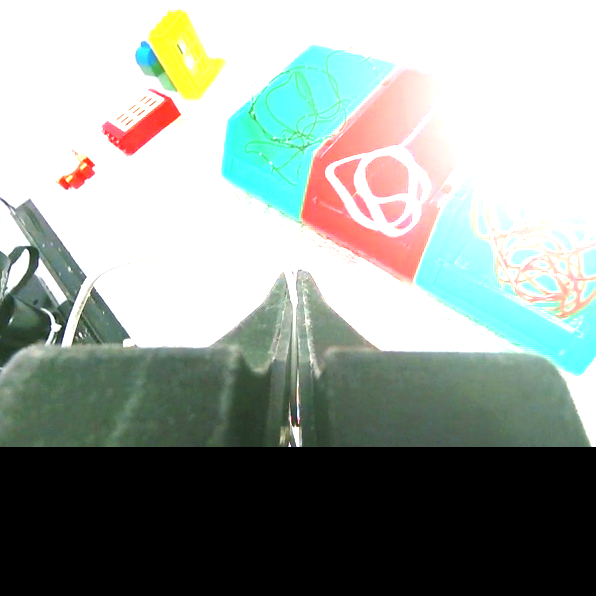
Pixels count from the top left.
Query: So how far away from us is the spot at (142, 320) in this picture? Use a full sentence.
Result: The spot at (142, 320) sits 15.4 in from the camera.
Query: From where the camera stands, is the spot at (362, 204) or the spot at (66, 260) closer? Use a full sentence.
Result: Checking the spot at (362, 204) against the spot at (66, 260), the one with less depth is the spot at (362, 204).
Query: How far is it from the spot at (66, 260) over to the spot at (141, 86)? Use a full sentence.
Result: Taking depth into account, the spot at (66, 260) and the spot at (141, 86) are 14.2 in apart.
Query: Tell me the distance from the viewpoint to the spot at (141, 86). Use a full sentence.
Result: From where the picture was taken, the spot at (141, 86) is about 27.5 in away.
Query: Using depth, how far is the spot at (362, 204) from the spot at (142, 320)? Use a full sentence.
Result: Between the spot at (362, 204) and the spot at (142, 320), the distance is 9.7 in.
